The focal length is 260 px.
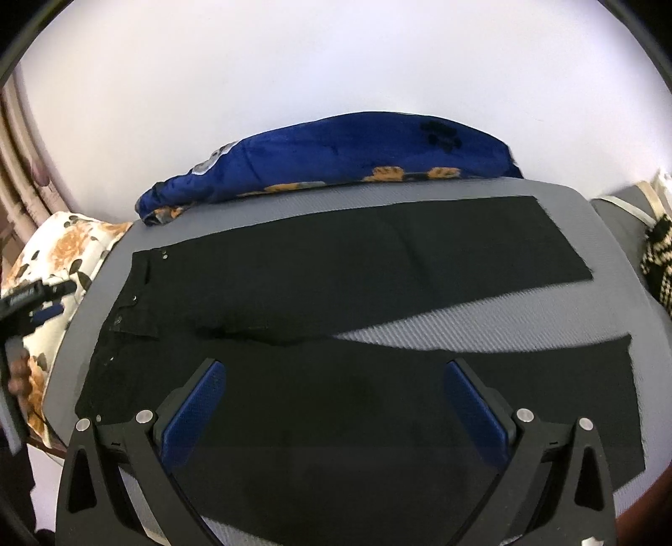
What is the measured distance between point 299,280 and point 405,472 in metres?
0.236

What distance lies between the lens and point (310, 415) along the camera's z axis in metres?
0.208

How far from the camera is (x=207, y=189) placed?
0.443 m

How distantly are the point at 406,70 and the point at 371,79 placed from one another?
0.068m

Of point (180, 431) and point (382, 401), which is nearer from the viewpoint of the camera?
point (180, 431)

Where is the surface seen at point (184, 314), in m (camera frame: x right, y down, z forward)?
(-0.196, 0.039, 0.294)

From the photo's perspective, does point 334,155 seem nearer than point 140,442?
No

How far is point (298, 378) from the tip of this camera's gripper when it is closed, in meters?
0.122

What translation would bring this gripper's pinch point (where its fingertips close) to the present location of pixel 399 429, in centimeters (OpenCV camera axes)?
(5.3, 8.4, 5.9)

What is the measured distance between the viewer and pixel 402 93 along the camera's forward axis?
0.375 meters

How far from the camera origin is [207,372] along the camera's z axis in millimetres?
95

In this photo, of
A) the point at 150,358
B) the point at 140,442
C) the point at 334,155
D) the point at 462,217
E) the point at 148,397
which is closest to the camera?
the point at 140,442

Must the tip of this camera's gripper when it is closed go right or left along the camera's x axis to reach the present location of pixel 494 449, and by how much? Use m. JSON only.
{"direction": "right", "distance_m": 0.049}

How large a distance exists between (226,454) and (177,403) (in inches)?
6.75

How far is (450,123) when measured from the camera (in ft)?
1.190

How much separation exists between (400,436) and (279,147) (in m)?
0.441

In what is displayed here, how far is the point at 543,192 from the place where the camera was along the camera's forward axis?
0.359 m

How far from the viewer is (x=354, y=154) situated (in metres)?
0.382

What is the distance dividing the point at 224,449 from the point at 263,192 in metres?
0.418

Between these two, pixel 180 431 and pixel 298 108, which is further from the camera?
pixel 298 108

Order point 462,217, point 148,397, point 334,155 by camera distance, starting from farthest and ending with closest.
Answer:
point 334,155
point 462,217
point 148,397

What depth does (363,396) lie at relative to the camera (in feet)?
0.698

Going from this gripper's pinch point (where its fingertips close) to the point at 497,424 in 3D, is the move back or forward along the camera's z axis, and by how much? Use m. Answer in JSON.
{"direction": "back", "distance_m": 0.068}

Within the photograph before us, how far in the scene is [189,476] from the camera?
167 millimetres

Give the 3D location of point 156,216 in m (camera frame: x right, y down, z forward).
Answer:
(-0.427, -0.161, 0.493)

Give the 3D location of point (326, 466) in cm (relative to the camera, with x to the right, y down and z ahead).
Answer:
(-0.8, 15.1, 17.6)

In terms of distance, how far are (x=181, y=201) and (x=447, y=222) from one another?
528mm
